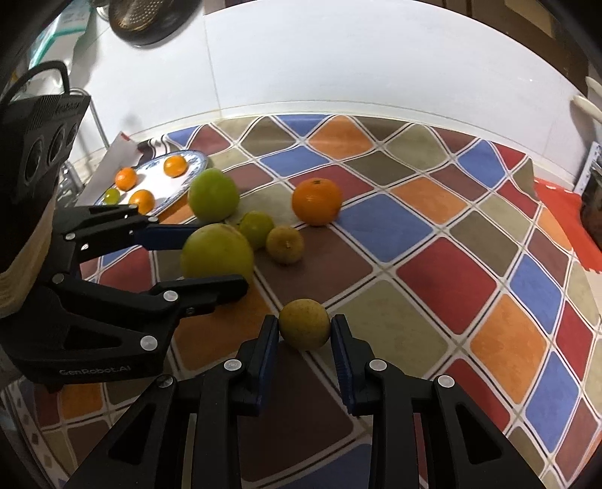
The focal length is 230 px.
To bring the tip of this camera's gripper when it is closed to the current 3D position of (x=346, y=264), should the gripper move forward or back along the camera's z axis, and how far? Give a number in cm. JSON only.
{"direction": "forward", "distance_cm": 3.7}

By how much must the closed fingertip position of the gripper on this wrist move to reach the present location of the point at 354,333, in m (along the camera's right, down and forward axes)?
(0.029, 0.009, 0.003)

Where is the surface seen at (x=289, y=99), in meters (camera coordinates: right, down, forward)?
(-0.023, -0.242, 0.293)

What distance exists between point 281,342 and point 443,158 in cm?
31.4

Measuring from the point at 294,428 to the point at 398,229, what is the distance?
16.8cm

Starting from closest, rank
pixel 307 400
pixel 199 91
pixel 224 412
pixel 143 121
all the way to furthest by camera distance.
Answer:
pixel 224 412 → pixel 307 400 → pixel 199 91 → pixel 143 121

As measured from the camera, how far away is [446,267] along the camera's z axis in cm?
15.8

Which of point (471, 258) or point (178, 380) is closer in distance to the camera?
point (178, 380)

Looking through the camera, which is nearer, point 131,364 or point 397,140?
point 131,364

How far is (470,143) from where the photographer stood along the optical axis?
241 millimetres

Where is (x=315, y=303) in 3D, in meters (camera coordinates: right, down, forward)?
(0.006, 0.023, 0.119)

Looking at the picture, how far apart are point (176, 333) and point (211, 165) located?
0.803 feet

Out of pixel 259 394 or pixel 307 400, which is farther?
pixel 307 400

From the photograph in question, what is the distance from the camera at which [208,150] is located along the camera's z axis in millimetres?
332

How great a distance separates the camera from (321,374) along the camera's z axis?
0.387 feet

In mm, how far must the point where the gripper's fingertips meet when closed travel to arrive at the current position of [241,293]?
41

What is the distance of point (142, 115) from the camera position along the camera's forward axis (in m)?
0.323

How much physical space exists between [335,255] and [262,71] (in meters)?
0.304

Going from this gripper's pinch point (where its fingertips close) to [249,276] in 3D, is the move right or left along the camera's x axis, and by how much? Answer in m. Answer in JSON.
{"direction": "left", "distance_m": 0.036}

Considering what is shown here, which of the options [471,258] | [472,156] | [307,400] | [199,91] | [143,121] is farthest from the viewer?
[143,121]

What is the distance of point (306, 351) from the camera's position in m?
0.127

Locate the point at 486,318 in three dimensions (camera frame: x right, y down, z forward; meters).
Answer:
(0.132, 0.043, 0.126)

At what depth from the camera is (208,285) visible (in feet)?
0.366

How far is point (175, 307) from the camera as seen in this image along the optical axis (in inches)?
3.57

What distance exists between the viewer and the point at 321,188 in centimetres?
17.5

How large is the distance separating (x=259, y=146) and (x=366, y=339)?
0.986 feet

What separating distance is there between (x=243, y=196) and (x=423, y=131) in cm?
25.2
